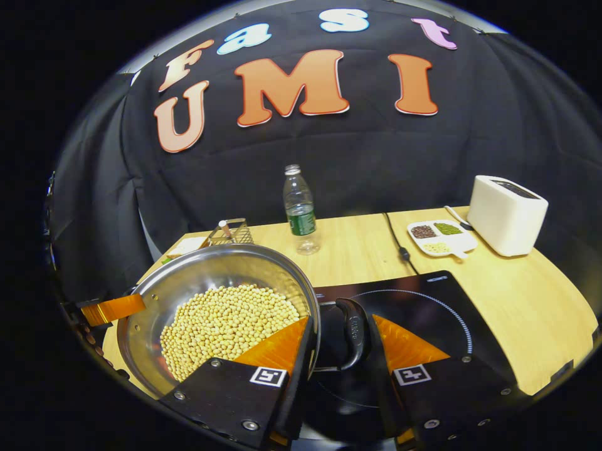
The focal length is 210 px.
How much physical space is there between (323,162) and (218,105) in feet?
1.522

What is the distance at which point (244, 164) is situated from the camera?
65.8 cm

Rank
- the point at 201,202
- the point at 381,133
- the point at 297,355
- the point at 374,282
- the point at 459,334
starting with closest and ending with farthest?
the point at 297,355
the point at 459,334
the point at 374,282
the point at 381,133
the point at 201,202

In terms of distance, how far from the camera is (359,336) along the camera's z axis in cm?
11.4

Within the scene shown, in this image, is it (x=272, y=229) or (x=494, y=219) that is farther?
(x=272, y=229)

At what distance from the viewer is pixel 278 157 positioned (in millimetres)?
634

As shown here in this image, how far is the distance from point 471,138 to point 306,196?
2.264 ft

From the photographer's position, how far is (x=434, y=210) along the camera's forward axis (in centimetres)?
57.2

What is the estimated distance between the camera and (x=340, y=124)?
55.2 centimetres

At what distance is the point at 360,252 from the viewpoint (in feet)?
1.482

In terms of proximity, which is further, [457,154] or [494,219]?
[457,154]

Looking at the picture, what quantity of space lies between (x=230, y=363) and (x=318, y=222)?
580mm

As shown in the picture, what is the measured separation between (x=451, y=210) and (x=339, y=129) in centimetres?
47.4

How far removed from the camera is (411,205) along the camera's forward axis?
0.661m

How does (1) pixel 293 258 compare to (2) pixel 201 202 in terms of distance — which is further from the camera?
(2) pixel 201 202

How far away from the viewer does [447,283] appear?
0.232m

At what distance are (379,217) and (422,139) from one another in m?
0.358

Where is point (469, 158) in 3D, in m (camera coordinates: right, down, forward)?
(0.626, -0.305, 0.520)

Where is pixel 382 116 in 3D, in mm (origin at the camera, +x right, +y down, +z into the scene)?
(244, -407, 515)

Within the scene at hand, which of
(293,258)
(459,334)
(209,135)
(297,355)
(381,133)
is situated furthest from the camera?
(209,135)

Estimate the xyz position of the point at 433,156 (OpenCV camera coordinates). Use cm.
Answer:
(45.1, -28.7, 55.2)

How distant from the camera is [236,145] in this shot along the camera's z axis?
62.2 centimetres

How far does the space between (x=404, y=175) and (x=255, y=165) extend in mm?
519
